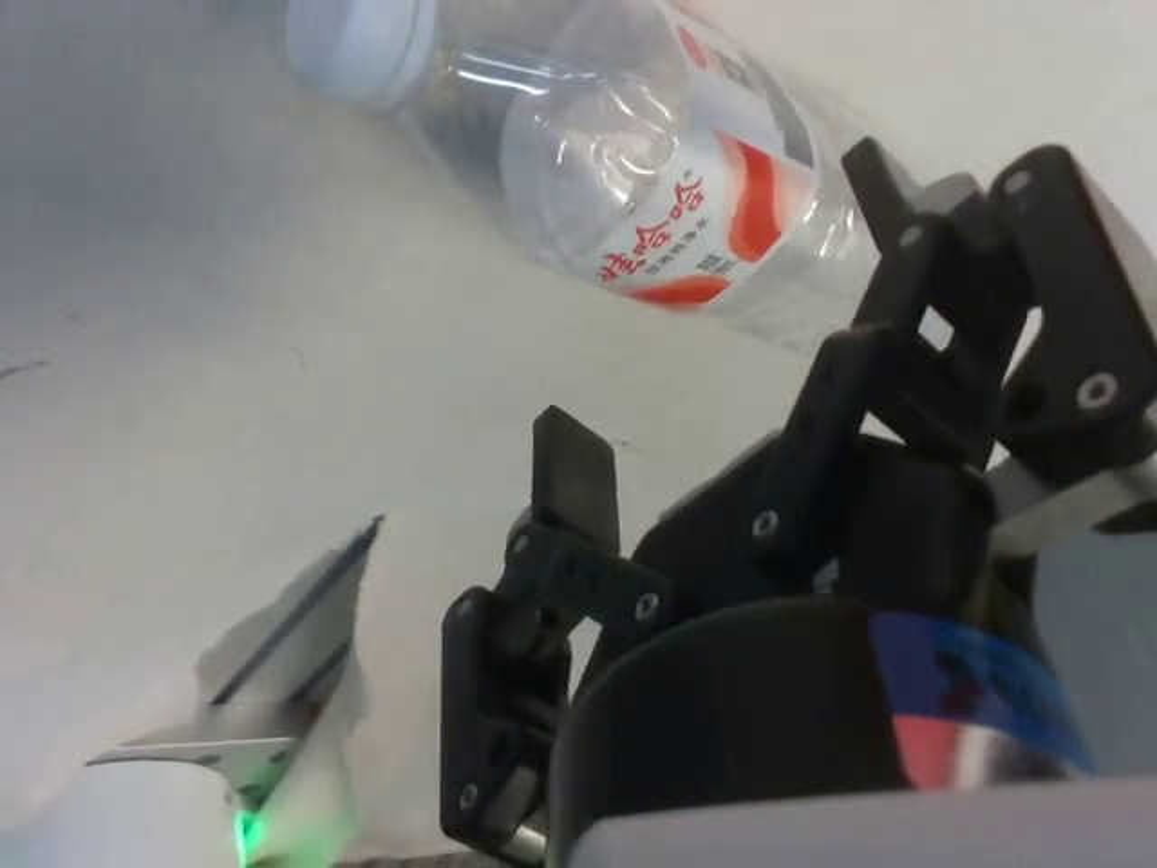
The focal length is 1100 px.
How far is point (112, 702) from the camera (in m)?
0.472
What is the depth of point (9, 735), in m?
0.464
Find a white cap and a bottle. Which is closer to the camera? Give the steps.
White cap: at (364, 53), depth ≈ 21.4 cm
Bottle: at (640, 154), depth ≈ 24.2 cm
Depths: 21.4 < 24.2
Answer: white cap
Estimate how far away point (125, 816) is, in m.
0.489
